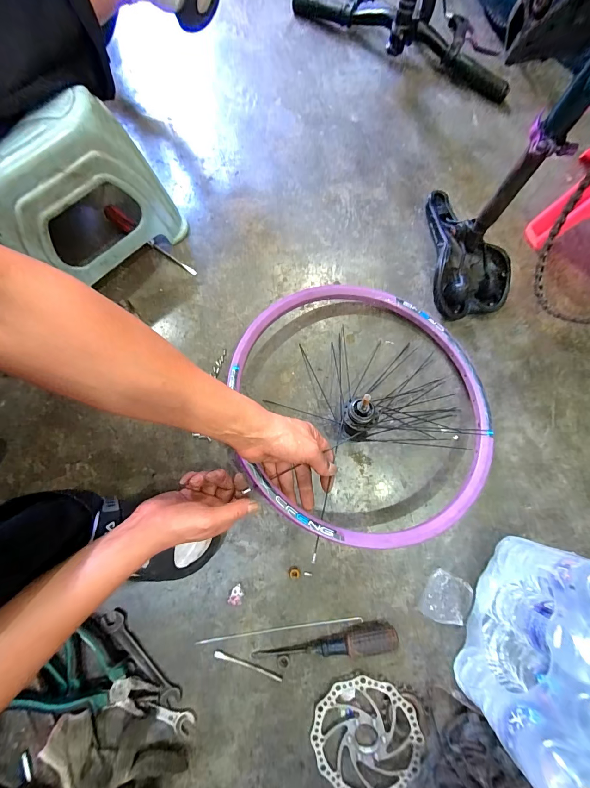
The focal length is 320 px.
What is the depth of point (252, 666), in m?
0.471
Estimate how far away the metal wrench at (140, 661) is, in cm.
46.8
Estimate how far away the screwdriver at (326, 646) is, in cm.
46.9
